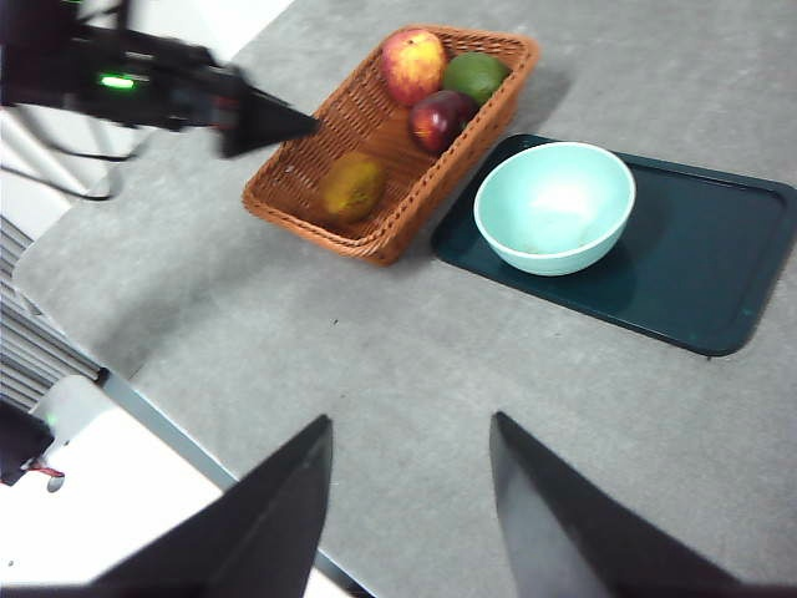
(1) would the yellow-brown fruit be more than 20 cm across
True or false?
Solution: false
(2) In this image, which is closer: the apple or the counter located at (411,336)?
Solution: counter
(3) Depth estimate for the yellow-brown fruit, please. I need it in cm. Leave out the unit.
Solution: 52.6
